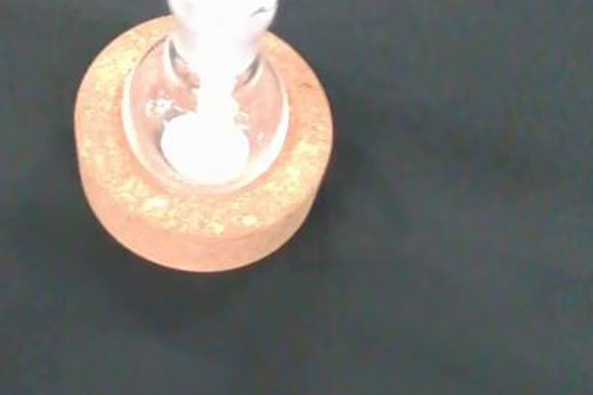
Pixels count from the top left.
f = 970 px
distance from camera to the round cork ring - 28 centimeters.
